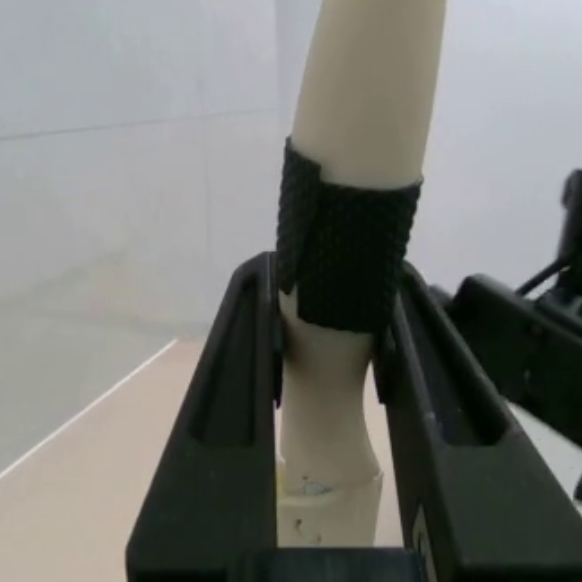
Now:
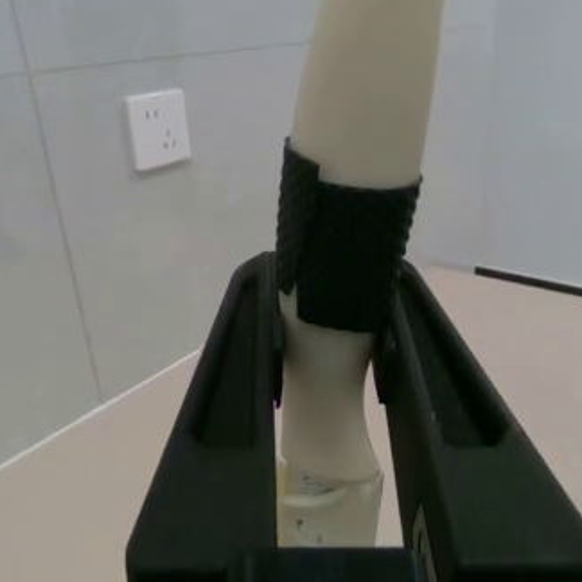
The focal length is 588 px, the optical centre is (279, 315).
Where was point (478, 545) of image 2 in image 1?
on the gripper
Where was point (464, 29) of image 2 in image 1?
[254, 118]
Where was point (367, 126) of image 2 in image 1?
moved
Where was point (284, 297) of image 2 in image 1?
on the gripper
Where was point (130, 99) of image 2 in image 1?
out of view
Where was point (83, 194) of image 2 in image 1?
out of view
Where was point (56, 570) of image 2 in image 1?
out of view
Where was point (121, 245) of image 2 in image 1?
out of view
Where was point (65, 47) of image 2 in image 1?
out of view
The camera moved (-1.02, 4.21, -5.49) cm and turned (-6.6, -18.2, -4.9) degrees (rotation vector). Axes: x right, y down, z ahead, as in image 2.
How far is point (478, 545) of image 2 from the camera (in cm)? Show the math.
Same point in image 1: it moves with the camera, so can't triangulate
Depth by eye ≈ 6.6 cm
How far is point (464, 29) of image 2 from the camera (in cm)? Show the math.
Same point in image 1: (254, 118)
Lens distortion: small
With the camera's turn undone = (254, 118) rotated by (6.6, 18.2, 4.9) degrees = (471, 35)
Shift in x = 471 − 464 = 7 px, too small to triangulate
Depth by eye ≈ 111.3 cm
